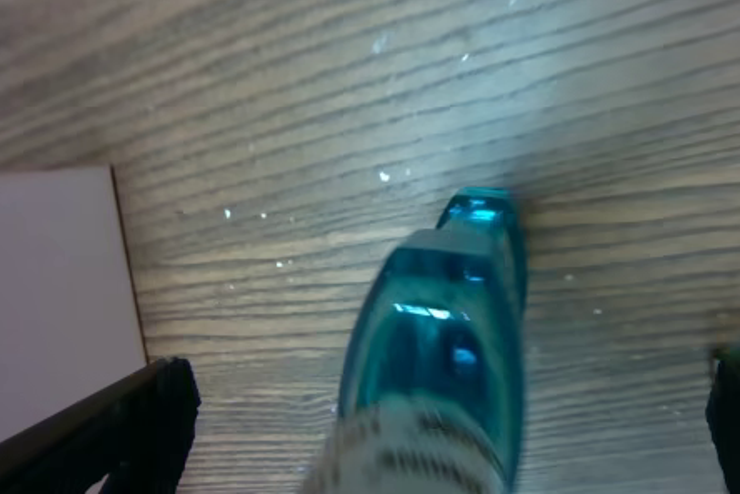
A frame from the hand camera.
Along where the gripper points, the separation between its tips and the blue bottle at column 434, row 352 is 12 mm.
